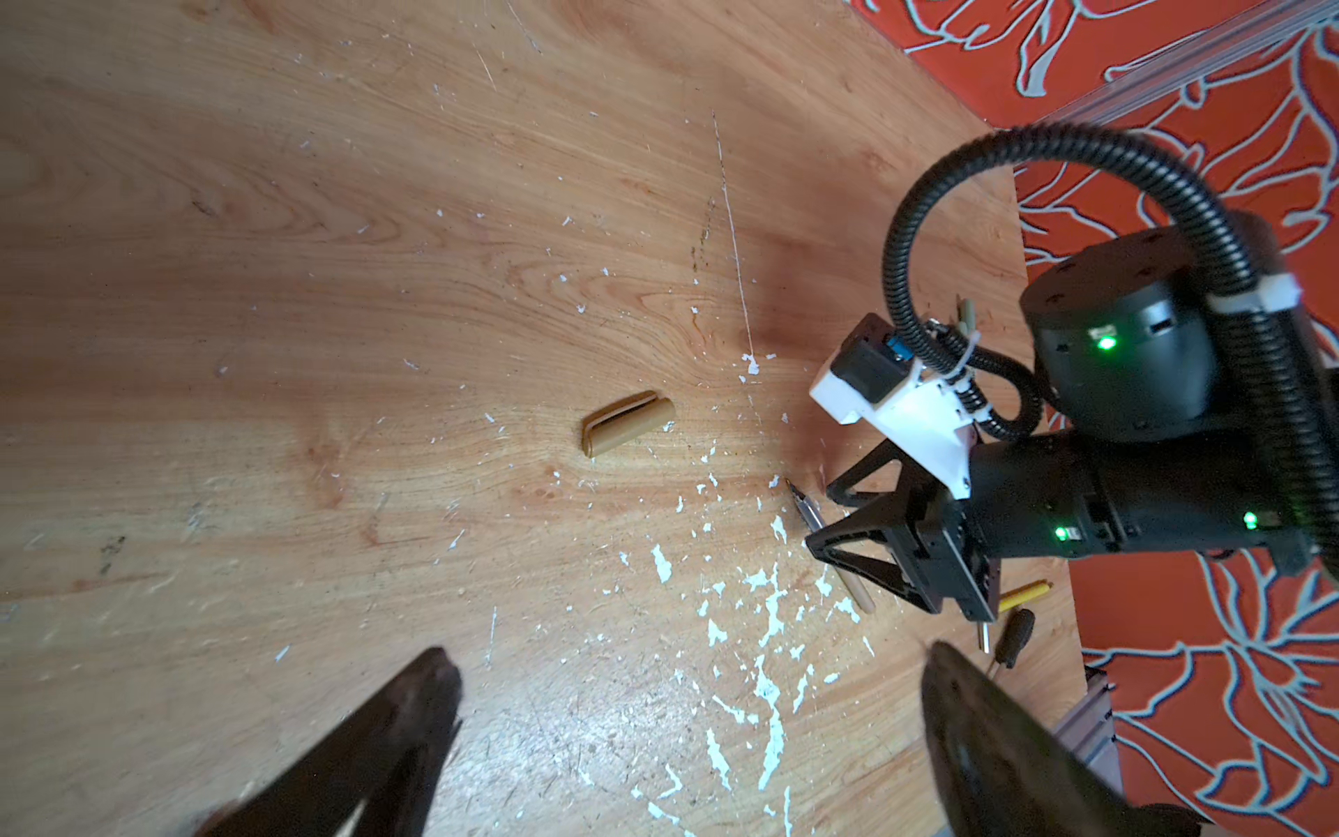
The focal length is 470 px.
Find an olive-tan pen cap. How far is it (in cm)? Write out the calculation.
Location: (626, 433)
Edges: (580, 439), (671, 401)
Span in the image = sqrt((671 - 580)**2 + (439 - 401)**2) = 99 px
True span ~ 5.7 cm
Depth = focal length * true span / span in the image = 470 * 5.7 / 99 = 27.1 cm
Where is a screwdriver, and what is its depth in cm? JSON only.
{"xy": [1015, 637], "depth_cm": 48.2}
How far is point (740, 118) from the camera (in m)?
0.359
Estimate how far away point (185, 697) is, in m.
0.159
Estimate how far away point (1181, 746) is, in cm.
58.9
